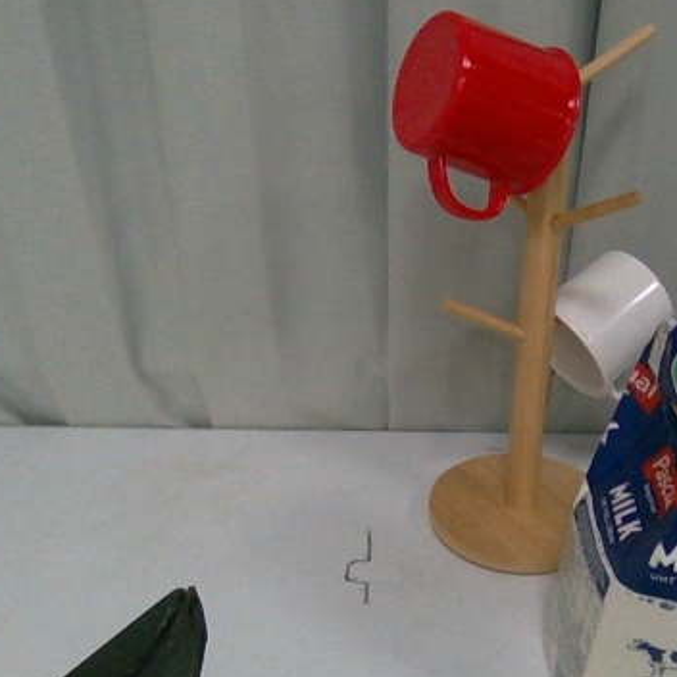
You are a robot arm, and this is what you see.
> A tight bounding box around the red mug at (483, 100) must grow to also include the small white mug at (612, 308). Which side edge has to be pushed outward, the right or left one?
right
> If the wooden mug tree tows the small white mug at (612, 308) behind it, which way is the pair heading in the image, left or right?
left
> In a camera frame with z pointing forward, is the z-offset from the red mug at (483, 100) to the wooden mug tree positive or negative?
positive
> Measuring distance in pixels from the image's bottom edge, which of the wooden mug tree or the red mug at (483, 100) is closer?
the wooden mug tree
